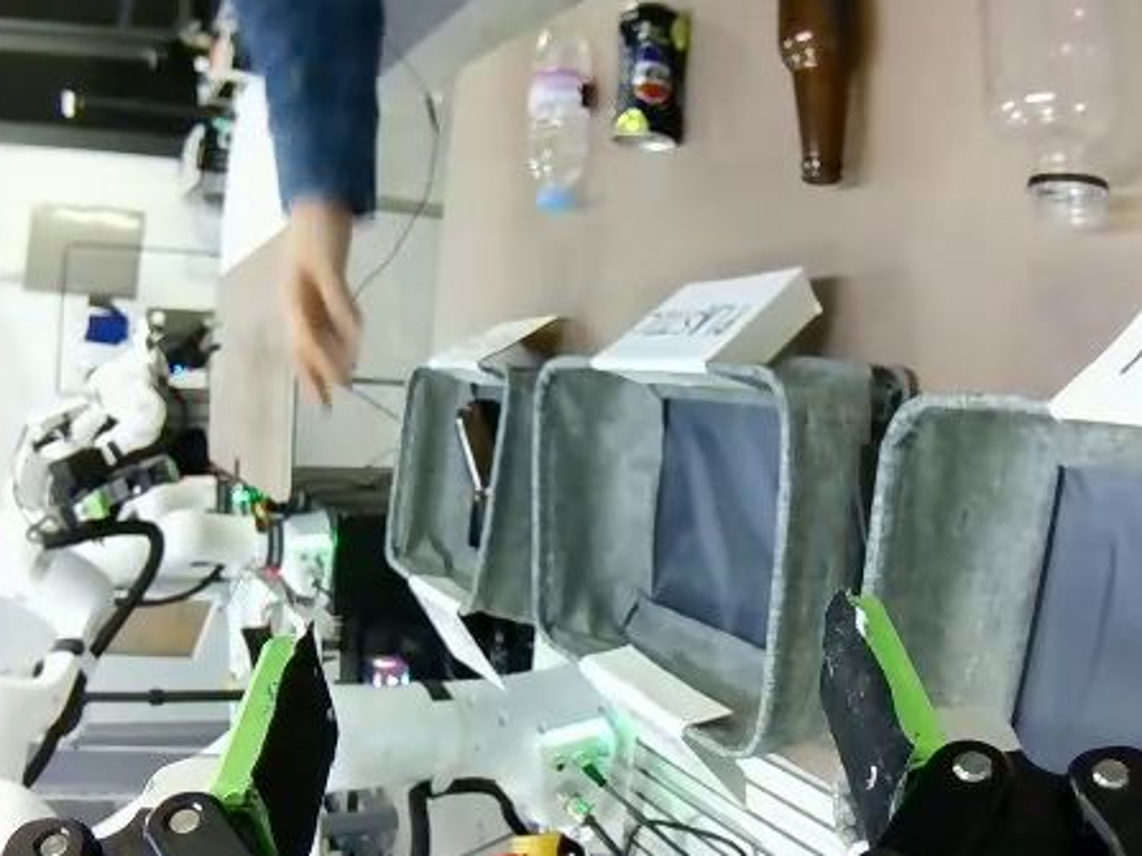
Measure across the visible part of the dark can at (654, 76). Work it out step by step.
Actual span: about 5.1 cm
Edges: (619, 74), (683, 78)
Span in the image = sqrt((683 - 619)^2 + (78 - 74)^2) = 64 px
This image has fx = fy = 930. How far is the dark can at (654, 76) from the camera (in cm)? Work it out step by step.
Distance = focal length * actual span / span in the image = 930 * 5.1 / 64 = 74.1 cm
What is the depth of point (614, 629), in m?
0.734
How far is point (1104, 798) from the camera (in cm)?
8.4
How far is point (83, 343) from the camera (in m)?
5.468
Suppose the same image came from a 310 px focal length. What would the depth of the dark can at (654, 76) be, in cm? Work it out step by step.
Distance = focal length * actual span / span in the image = 310 * 5.1 / 64 = 24.7 cm
